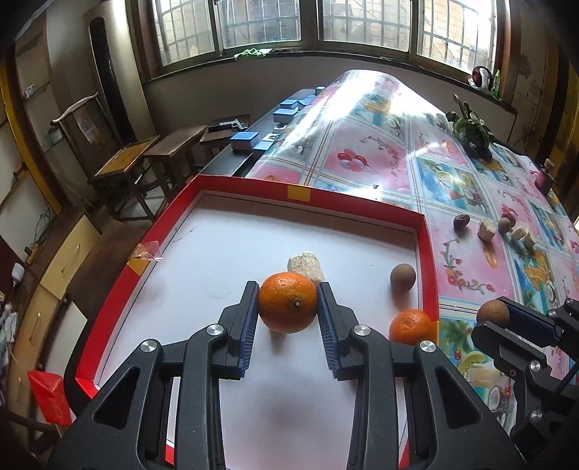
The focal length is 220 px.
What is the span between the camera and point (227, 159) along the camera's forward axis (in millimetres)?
333

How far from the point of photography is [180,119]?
1.430 m

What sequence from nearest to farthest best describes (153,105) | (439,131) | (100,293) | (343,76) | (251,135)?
1. (251,135)
2. (439,131)
3. (343,76)
4. (100,293)
5. (153,105)

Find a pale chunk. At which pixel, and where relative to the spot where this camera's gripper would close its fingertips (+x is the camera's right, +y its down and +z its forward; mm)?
[305,266], offset (14, -12, 32)

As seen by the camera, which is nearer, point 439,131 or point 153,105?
point 439,131

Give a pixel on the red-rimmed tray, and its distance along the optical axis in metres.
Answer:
(325, 197), 0.225 metres

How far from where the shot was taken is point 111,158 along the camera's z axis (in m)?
1.106

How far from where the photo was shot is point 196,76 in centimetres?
116.1

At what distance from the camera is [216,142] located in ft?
3.454

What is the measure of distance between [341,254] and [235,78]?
1441 millimetres

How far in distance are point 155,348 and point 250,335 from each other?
4.1cm

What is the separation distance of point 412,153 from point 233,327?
1.308 feet

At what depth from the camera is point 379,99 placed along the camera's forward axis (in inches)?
14.89

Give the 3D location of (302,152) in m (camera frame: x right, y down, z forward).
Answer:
(0.021, -0.116, 0.295)

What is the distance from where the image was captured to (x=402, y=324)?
132mm

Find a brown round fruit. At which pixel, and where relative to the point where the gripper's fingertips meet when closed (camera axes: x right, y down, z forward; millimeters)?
(402, 277), offset (96, -1, 35)

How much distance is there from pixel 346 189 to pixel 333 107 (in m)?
0.189

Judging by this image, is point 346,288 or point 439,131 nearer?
point 346,288

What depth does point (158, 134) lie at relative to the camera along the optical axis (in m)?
1.550

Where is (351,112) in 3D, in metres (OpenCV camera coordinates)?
(0.116, -0.222, 0.344)
